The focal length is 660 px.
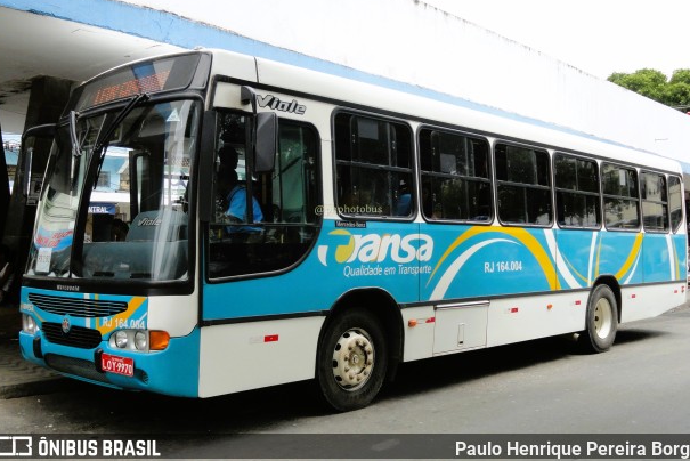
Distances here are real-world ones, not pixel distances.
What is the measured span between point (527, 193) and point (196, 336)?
16.3 ft

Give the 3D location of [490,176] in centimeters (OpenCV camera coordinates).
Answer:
(171, -63, 766)

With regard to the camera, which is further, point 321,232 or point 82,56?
point 82,56

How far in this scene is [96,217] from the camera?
16.9 feet

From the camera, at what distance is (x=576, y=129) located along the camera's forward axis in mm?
17835

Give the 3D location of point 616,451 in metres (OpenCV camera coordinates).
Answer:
(2.09, 1.70, 5.05)

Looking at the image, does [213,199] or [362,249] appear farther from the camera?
[362,249]

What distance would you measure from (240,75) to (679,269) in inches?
372

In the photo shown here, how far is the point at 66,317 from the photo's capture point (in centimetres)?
523

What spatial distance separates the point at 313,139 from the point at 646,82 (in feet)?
136

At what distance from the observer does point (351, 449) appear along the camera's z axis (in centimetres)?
500

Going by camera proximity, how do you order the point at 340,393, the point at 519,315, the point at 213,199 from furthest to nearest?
the point at 519,315 → the point at 340,393 → the point at 213,199

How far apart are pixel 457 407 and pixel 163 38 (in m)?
5.67

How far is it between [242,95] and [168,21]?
394 cm

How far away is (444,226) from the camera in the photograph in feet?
22.9

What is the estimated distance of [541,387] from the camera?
732 cm

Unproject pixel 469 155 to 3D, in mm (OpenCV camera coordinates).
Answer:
(1406, -845, 7413)

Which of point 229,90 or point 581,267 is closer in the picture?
point 229,90

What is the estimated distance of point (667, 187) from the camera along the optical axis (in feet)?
37.6

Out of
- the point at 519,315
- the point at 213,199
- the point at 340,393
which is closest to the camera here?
the point at 213,199

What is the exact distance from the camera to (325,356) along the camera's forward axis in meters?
5.72

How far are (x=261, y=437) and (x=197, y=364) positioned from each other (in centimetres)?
97

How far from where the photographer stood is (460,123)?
733 centimetres
